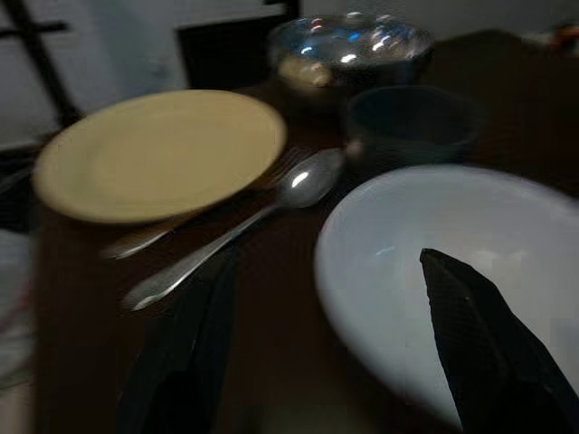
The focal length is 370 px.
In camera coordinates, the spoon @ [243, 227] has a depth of 286 mm.
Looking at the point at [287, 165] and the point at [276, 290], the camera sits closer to the point at [276, 290].
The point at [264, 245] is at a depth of 274 mm.
